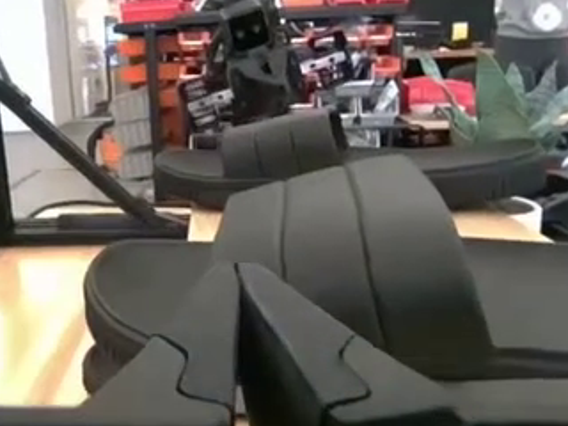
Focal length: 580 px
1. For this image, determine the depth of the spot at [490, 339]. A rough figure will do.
~0.17 m
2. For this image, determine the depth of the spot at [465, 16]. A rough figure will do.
~3.78 m
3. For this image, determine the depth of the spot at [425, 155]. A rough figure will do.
~0.41 m
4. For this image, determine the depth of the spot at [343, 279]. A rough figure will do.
~0.17 m
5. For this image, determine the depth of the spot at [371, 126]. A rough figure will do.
~2.08 m
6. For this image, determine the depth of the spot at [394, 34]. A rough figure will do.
~2.10 m
